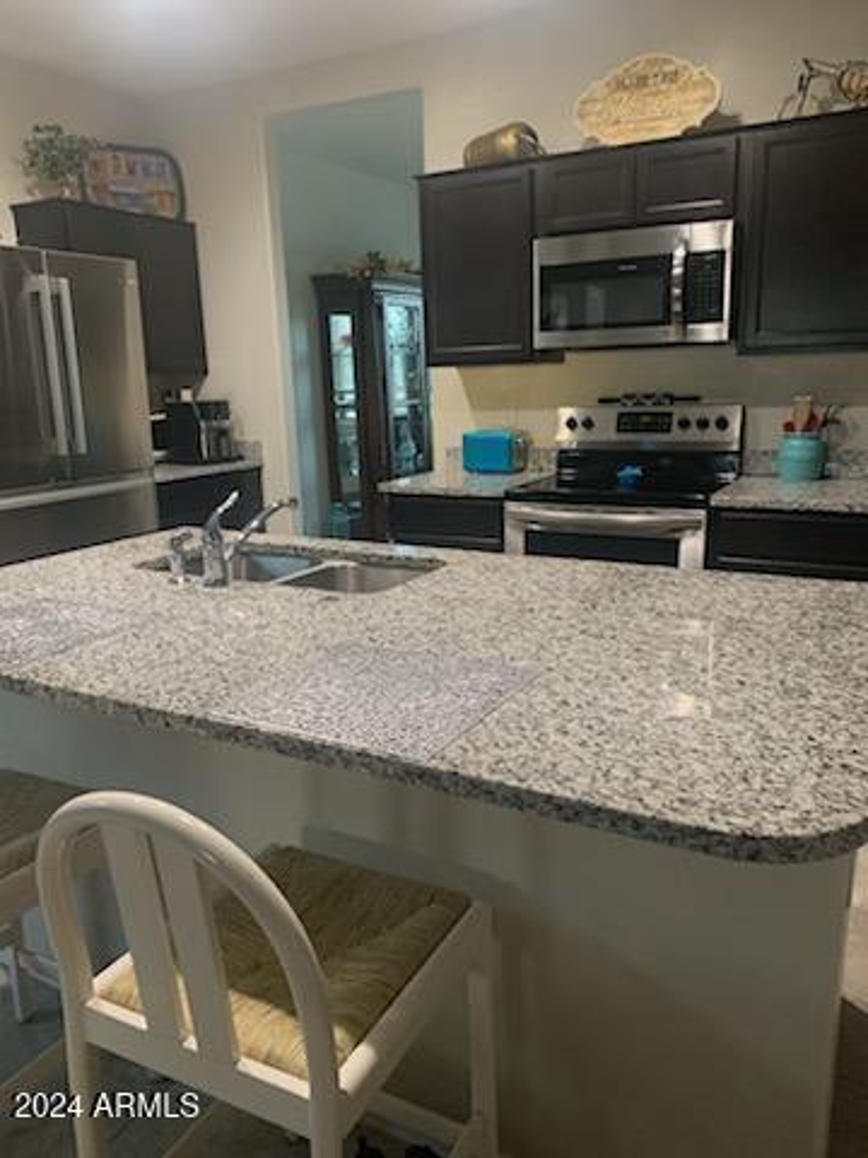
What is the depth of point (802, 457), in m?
3.266
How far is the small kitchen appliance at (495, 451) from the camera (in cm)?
385.2
